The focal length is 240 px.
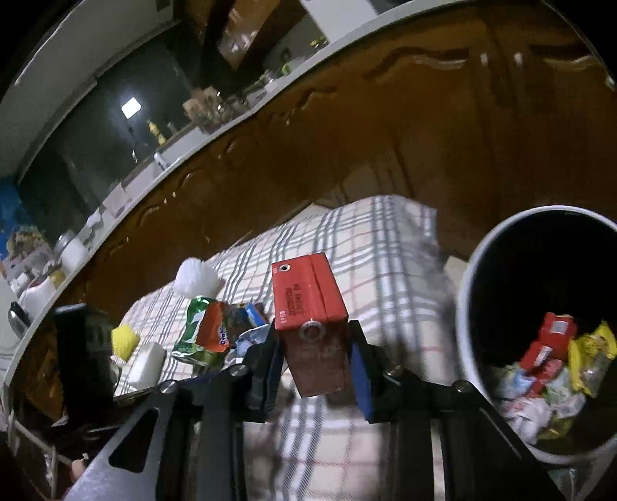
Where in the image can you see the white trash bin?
(474,293)

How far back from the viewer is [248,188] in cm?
138.2

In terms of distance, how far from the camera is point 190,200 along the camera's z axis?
124.8cm

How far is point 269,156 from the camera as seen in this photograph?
136.2cm

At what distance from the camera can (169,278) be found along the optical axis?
52.49 inches

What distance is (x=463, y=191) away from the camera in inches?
20.53

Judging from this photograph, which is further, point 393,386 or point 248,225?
point 248,225

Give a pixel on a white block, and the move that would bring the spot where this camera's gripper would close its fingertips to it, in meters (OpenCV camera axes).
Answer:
[149, 364], offset (-0.243, 0.110, 0.134)

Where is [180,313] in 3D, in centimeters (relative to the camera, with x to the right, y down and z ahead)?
(-24.1, 8.8, 37.3)

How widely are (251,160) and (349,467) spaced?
1.497m

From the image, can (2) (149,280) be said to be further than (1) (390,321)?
Yes

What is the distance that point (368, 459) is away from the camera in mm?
111

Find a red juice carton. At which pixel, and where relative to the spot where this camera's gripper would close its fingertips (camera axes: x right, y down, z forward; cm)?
[309,320], offset (-0.3, -1.3, -3.3)

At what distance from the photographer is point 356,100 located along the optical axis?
0.585 meters

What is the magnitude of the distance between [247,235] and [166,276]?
61.0 centimetres

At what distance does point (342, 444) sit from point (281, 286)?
0.384 feet

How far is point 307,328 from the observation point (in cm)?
9.7

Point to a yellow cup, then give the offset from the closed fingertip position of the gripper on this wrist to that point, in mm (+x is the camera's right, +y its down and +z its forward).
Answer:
[124,341], offset (-402, 126, 234)

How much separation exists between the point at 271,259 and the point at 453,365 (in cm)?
27.3

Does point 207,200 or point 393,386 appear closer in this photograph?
point 393,386

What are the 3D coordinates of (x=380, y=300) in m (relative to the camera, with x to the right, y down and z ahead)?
(0.056, 0.030, 0.194)
